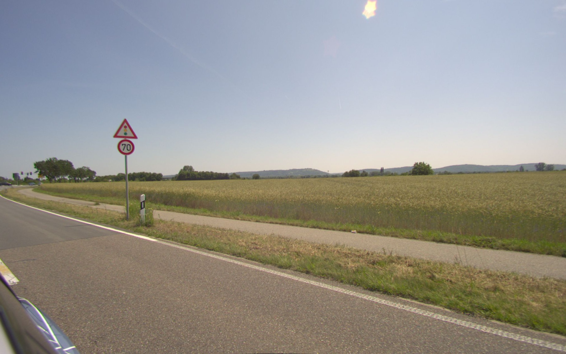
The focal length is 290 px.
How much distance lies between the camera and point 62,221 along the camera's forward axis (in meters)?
11.8

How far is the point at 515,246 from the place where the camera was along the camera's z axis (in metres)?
7.58

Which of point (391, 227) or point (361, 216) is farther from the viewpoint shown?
point (361, 216)

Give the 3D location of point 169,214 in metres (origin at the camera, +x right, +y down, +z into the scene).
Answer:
(-6.16, 2.13, 16.59)

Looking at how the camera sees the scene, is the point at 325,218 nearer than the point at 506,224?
No

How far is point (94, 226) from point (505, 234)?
519 inches

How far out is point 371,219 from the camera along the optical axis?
38.6 feet

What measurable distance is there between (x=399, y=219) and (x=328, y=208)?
11.0 feet

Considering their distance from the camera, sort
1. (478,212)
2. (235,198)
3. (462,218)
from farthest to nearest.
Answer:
1. (235,198)
2. (478,212)
3. (462,218)

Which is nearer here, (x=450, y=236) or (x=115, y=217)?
(x=450, y=236)

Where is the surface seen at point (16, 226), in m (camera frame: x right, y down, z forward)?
(-9.24, 1.72, 10.36)

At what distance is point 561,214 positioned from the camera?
8.80m

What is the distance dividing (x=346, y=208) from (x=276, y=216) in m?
3.82

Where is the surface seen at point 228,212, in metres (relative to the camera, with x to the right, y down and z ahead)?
(-2.92, 2.03, 16.93)

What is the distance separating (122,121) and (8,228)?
494 centimetres

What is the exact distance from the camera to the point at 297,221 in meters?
12.7

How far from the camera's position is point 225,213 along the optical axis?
15.4 metres

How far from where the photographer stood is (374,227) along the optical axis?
35.0 feet

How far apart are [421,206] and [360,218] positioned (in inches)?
99.7

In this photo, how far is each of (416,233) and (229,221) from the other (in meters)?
7.77

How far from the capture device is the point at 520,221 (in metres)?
9.17

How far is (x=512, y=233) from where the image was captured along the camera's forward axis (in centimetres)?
891

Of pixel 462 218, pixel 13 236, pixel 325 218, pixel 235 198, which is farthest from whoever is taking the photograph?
pixel 235 198
